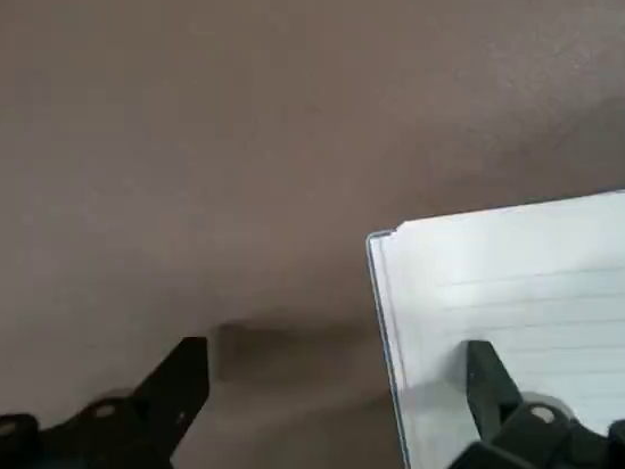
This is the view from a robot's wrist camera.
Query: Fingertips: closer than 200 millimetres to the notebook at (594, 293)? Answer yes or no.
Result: yes
